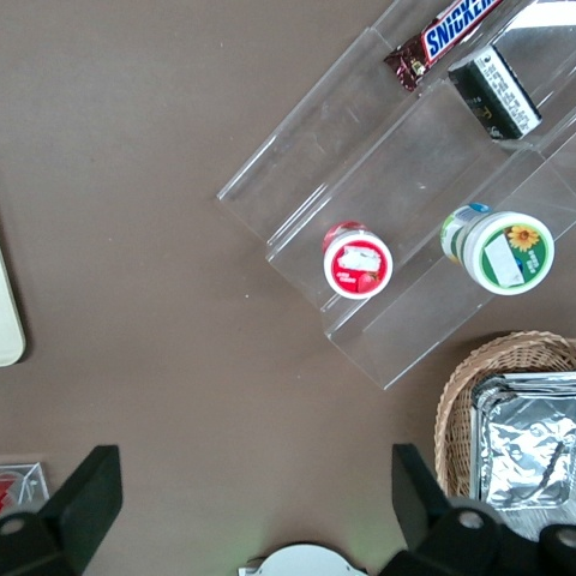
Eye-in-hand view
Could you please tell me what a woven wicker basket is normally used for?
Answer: Holding or storing items
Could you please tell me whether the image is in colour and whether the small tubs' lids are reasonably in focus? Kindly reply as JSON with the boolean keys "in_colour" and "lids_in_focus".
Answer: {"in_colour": true, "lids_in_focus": true}
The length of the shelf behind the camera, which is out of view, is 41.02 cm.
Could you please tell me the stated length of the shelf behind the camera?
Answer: The stated length of the shelf is 41.02 cm.
my fingertips and the spot at (503, 250): how far apart?
Answer: about 22.2 cm
What about the red-and-white lid at (357, 259), within 12 cm of the jaw tips?
Answer: no
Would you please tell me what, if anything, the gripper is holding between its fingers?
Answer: The gripper isn't holding anything; its black fingers are apart with nothing between them.
